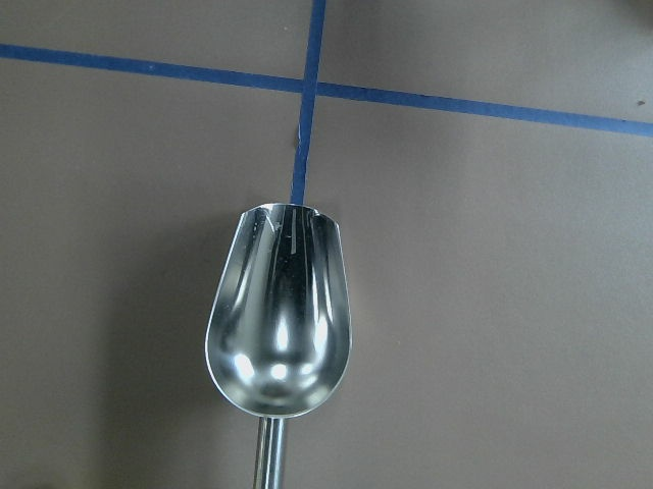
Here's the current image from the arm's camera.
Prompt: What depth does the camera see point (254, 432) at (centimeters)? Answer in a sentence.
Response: From where the picture was taken, point (254, 432) is about 35.5 centimeters away.

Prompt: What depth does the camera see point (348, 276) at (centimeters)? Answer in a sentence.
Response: From where the picture was taken, point (348, 276) is about 36.1 centimeters away.

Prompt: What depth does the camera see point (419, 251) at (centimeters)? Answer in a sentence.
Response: From where the picture was taken, point (419, 251) is about 36.1 centimeters away.

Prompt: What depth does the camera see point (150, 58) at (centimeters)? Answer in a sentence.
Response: From where the picture was taken, point (150, 58) is about 34.9 centimeters away.

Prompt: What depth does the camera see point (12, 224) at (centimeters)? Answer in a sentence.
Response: From where the picture was taken, point (12, 224) is about 34.5 centimeters away.

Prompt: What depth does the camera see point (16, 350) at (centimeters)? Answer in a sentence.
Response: From where the picture was taken, point (16, 350) is about 34.6 centimeters away.

